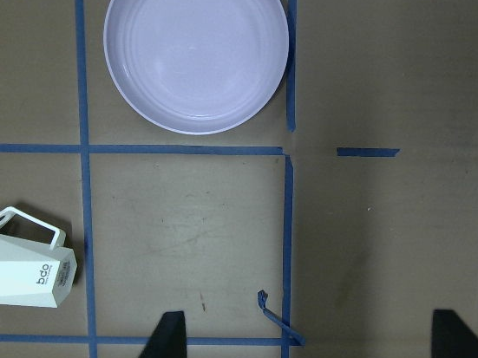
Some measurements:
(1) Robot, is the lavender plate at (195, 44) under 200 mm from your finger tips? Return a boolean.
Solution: False
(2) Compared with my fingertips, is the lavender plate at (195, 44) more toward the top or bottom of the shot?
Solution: Top
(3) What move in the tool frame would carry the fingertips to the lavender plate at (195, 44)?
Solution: Left 108 mm; up 168 mm; forward 315 mm
